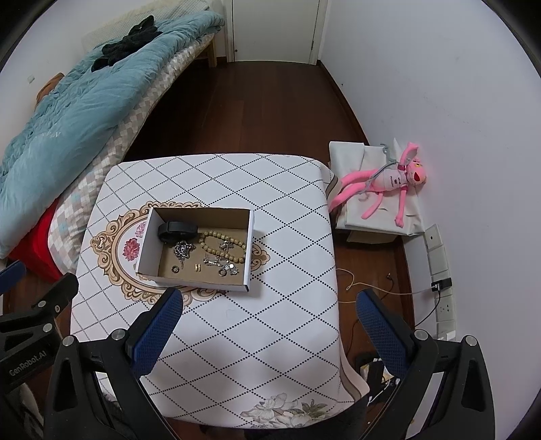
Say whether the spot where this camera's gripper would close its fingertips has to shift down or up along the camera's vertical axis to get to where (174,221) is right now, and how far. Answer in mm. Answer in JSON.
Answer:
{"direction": "up", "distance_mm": 50}

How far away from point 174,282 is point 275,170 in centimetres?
30.7

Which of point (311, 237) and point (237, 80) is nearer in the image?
point (311, 237)

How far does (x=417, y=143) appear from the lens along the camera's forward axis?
2.015ft

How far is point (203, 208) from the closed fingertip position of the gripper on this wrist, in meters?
0.232

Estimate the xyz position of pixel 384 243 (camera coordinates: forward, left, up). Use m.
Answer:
(0.852, -0.531, -0.062)

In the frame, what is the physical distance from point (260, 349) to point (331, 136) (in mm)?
1208

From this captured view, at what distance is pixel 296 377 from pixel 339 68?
186.1 centimetres

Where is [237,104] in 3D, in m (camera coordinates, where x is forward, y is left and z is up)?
(1.237, 0.220, 0.862)

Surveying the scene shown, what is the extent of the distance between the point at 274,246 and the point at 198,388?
292mm

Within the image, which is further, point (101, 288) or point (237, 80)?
point (237, 80)

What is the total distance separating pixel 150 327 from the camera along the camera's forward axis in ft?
0.235

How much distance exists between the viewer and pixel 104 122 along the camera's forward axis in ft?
1.335

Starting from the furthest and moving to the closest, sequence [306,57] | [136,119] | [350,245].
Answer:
[306,57] → [350,245] → [136,119]

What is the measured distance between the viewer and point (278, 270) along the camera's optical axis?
1.169ft

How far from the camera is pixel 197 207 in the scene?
321 mm

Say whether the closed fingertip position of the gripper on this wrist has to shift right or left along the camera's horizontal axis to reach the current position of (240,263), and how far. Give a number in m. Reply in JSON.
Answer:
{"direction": "left", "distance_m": 0.051}

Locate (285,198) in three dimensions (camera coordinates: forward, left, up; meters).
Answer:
(0.417, -0.034, 0.064)

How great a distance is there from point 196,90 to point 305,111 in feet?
2.937

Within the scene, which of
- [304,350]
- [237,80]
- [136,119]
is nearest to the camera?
[304,350]

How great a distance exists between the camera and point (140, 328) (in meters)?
0.068

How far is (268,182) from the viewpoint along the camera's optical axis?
0.431 m

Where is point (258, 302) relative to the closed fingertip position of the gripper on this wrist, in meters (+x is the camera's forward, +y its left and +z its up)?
(0.203, 0.019, -0.084)

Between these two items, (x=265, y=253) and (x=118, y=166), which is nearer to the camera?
(x=265, y=253)

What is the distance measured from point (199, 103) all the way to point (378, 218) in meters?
1.364

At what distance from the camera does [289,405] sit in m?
0.257

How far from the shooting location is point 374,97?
0.866 meters
